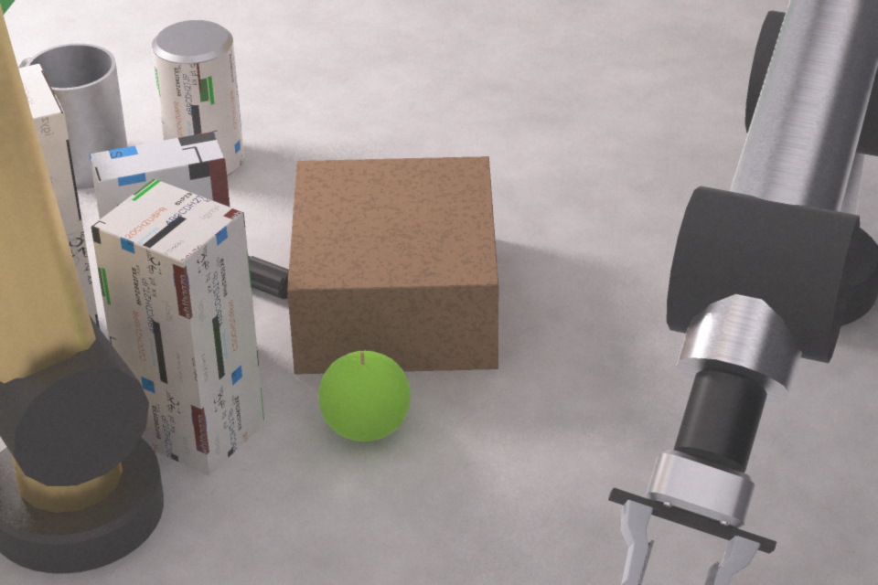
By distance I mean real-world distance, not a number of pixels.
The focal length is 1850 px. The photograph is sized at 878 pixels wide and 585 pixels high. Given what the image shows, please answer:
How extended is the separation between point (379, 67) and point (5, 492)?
2.075ft

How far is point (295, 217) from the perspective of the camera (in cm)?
137.4

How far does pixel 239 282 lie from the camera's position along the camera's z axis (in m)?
1.221

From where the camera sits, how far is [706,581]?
42.03 inches

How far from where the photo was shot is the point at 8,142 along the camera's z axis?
1022mm

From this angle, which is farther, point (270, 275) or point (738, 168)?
point (270, 275)

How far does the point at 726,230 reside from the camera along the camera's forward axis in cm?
108.2

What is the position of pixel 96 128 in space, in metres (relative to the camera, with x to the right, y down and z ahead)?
(-0.281, -0.135, 1.516)

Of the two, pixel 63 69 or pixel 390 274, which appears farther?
pixel 63 69

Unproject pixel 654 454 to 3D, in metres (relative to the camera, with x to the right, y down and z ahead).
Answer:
(0.149, 0.113, 1.280)

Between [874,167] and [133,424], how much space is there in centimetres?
70.8

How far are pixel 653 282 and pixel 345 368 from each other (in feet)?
0.951

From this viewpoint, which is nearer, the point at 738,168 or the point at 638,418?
the point at 738,168

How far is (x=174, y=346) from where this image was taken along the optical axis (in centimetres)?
121.0

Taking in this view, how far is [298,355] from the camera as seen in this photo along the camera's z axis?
4.402 feet

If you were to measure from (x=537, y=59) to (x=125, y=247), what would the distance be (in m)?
0.624

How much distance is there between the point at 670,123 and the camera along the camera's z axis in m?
1.611
